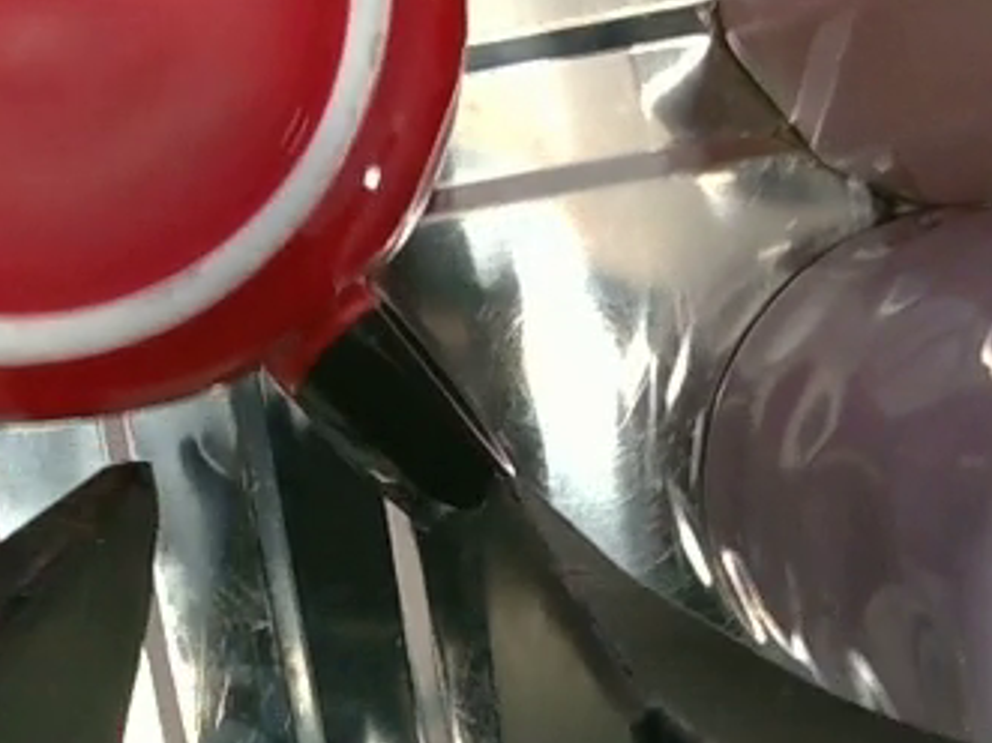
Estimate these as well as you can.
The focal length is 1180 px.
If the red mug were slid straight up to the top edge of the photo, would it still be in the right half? no
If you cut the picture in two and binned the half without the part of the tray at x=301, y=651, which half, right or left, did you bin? right
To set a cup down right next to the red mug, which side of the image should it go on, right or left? left
